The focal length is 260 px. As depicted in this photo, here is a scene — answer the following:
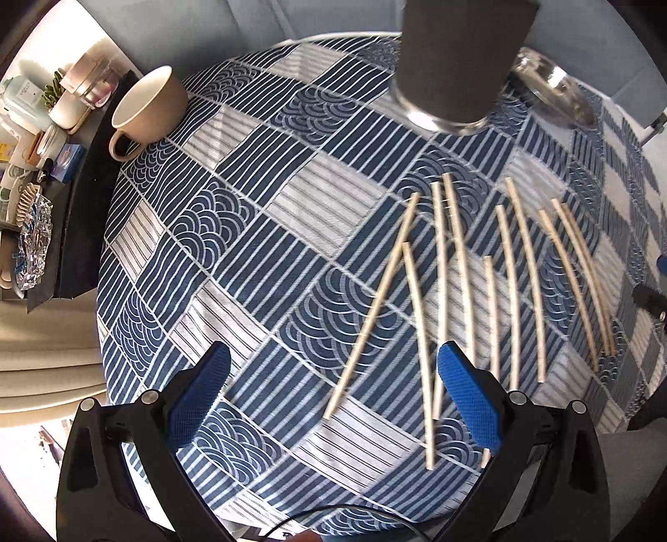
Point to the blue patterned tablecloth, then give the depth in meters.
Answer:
(250, 233), 0.208 meters

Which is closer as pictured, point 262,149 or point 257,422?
point 257,422

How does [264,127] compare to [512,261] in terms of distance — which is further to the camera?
[264,127]

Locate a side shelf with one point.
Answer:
(78,201)

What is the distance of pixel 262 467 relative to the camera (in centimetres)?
17.3

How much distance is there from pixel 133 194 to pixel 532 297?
0.44m

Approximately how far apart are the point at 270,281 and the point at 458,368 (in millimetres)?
152

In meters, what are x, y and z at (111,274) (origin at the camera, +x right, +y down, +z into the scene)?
(-0.259, 0.003, 0.219)

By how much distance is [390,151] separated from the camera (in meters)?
0.21

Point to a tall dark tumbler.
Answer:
(458, 62)

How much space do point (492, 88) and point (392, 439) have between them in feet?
1.01

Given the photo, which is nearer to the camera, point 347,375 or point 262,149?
point 347,375

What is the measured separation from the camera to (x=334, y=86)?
22.8 cm

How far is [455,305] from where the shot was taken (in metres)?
0.18

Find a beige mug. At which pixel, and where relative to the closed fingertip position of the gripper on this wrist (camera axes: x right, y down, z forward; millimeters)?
[146, 108], offset (-200, -210, 48)

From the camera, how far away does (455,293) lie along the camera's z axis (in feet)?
0.60

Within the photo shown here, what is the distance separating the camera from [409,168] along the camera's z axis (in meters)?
0.20

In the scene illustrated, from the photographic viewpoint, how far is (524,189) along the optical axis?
7.49 inches

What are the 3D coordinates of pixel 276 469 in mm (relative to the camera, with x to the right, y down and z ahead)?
(-49, 174, 172)

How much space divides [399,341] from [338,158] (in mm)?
162

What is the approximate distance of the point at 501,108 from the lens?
0.21 m
